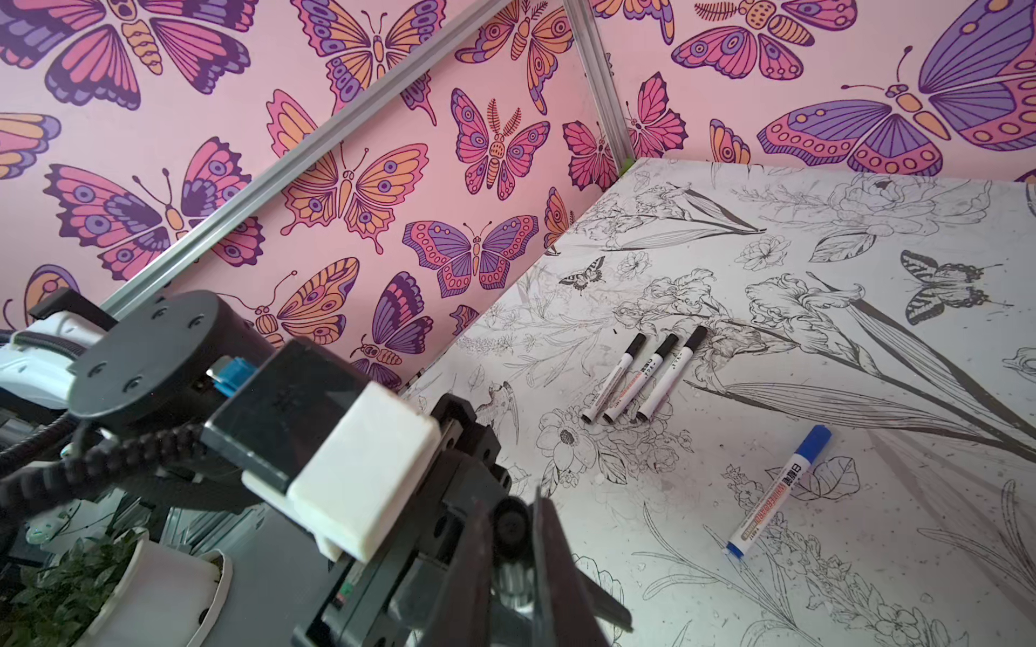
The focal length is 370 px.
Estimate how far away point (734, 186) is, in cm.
59.4
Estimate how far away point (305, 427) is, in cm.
8.4
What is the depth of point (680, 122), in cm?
68.2
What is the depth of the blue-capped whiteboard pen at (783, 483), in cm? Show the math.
Actual size ≈ 13.8 cm
Edge pixels: (732, 553), (826, 427)
Size in pixels = sqrt((826 - 732)^2 + (553 - 427)^2) = 157 px
Distance from the camera = focal length * actual size / size in pixels = 370 * 13.8 / 157 = 32.5 cm
